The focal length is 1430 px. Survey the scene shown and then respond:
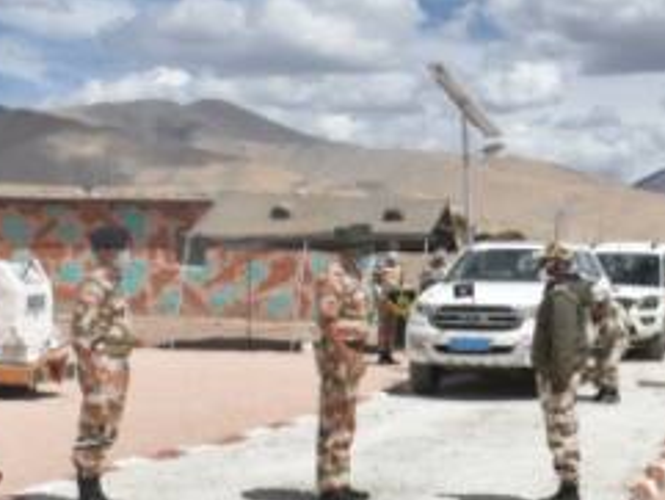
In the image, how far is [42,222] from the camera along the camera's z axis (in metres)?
34.6

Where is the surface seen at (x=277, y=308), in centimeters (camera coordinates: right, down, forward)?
(-109, 117, 2935)

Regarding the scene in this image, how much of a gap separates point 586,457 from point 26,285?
8.67m

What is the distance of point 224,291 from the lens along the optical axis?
29574mm

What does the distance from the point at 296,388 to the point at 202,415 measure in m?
3.46

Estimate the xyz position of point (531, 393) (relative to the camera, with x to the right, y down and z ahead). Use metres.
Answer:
(2.35, 1.70, 16.79)

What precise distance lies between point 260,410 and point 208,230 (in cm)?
3750

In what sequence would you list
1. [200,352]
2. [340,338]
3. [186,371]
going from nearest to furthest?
[340,338] → [186,371] → [200,352]

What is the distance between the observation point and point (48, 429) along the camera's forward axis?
14.2m

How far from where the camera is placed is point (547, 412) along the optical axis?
30.0 ft

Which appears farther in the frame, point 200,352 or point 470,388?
point 200,352

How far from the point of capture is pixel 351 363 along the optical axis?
9045 mm

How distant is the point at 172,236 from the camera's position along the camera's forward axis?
32.3 meters

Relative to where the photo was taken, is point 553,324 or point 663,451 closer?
point 553,324

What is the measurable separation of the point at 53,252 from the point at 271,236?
20685 millimetres

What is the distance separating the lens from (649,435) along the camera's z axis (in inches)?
527

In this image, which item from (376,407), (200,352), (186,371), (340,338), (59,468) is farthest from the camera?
(200,352)

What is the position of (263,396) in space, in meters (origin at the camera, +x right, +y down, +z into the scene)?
(-0.83, 1.80, 17.89)

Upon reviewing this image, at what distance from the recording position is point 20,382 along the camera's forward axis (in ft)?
57.2

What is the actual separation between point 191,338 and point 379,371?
25.3 feet

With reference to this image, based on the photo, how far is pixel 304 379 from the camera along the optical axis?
802 inches

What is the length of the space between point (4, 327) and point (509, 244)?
614 centimetres

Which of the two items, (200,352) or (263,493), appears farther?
(200,352)
